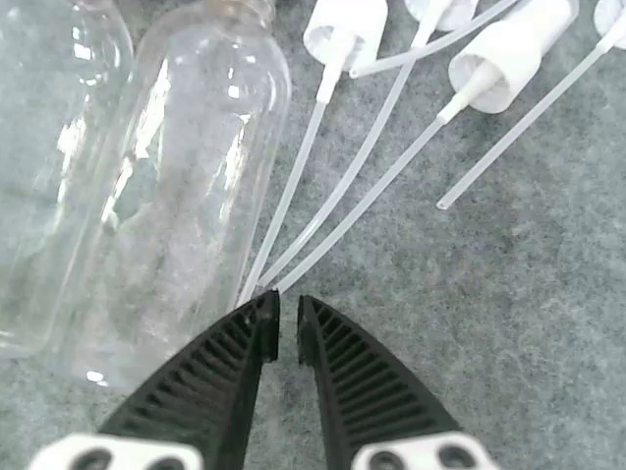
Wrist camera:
Operator: Could you check which is nearer to the camera, the spot at [324, 350] or the spot at [449, 269]?
Robot: spot at [324, 350]
